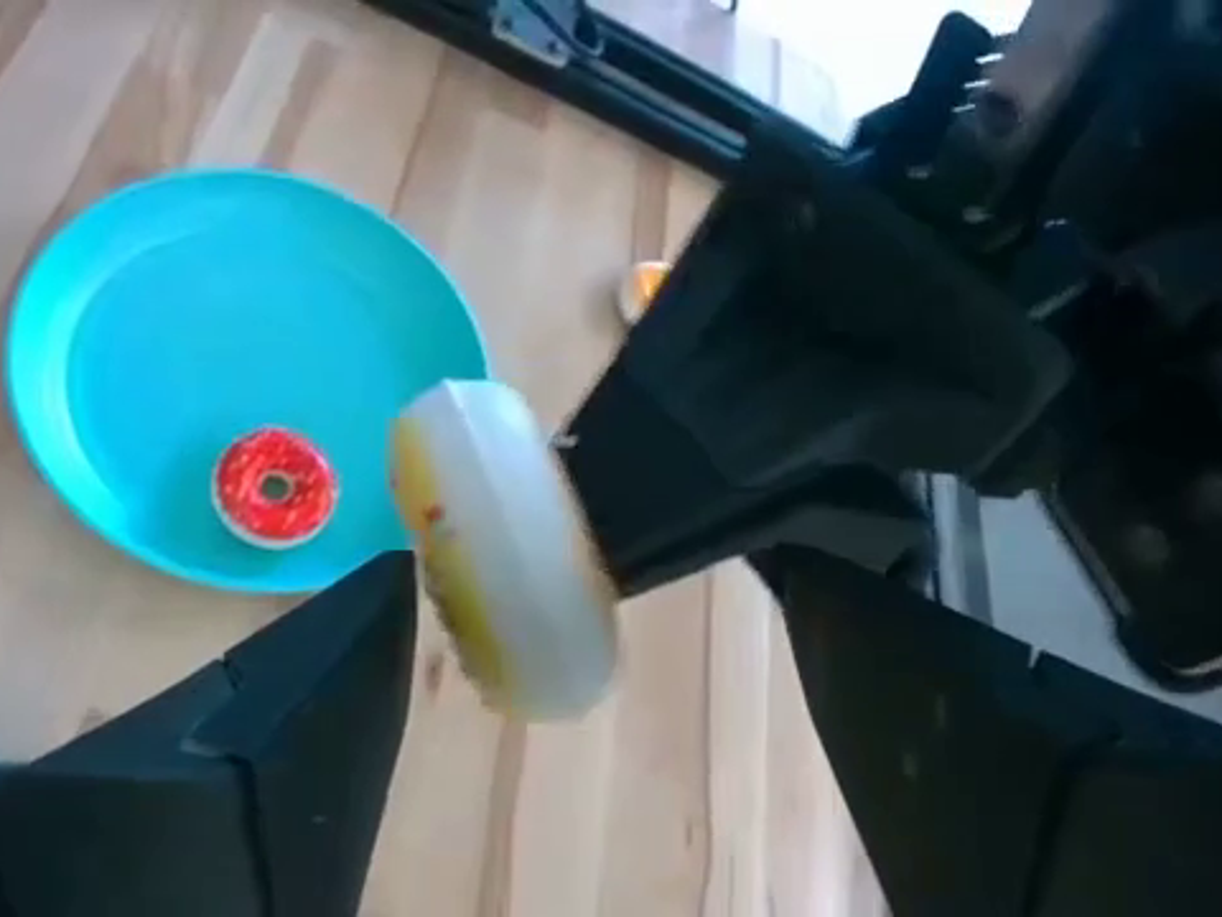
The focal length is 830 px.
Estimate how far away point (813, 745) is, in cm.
43.3
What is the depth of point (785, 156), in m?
0.111
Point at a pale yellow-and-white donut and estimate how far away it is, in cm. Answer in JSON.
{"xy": [500, 546], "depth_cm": 9.3}
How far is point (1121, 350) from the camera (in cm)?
11.6
